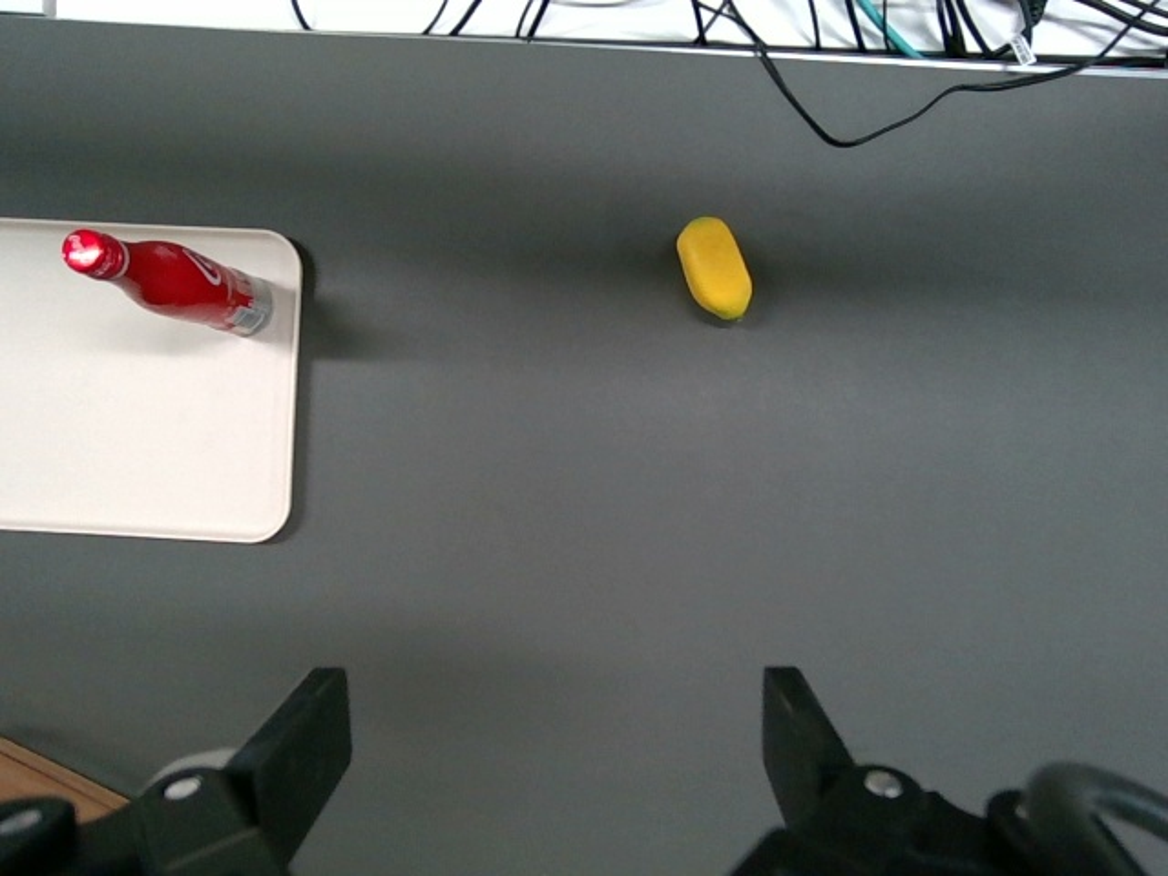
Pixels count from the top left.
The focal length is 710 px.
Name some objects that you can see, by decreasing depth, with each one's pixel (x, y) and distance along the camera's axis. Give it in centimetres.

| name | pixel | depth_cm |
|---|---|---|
| white tray | [117, 418] | 60.5 |
| yellow mango | [716, 272] | 55.6 |
| red bottle | [165, 278] | 47.3 |

